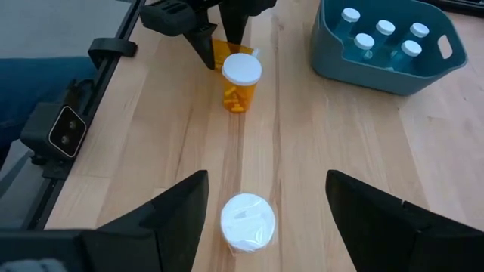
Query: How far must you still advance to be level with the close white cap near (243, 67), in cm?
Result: Around 19.3 centimetres.
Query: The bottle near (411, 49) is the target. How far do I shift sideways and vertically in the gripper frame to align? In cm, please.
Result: 22.8 centimetres to the right / 5.2 centimetres up.
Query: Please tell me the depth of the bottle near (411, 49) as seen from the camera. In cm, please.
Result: Around 34.4 centimetres.
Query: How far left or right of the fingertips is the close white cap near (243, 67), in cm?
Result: 1.1 centimetres to the left.
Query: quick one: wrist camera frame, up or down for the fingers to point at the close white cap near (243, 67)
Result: Up.
